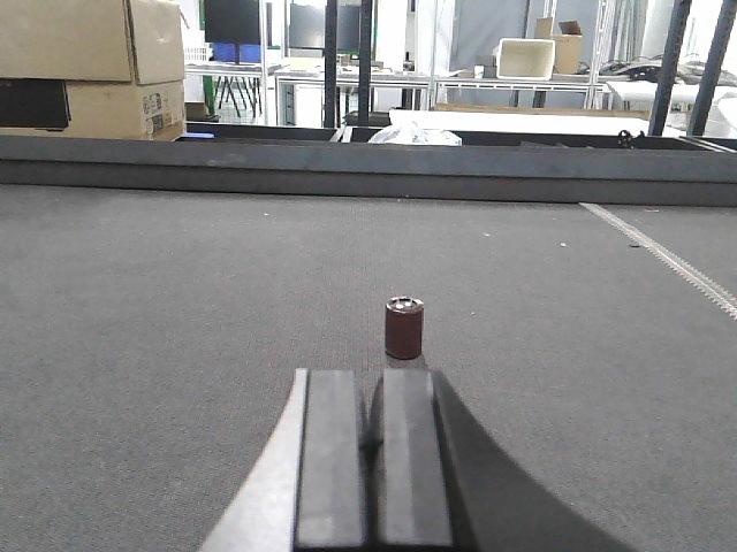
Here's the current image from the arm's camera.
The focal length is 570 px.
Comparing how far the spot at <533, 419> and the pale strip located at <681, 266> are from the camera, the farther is the pale strip located at <681, 266>.
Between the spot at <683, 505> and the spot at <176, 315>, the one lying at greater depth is the spot at <176, 315>.
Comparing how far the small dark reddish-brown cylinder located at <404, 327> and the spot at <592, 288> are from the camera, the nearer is the small dark reddish-brown cylinder located at <404, 327>.
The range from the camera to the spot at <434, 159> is 91.0 centimeters.
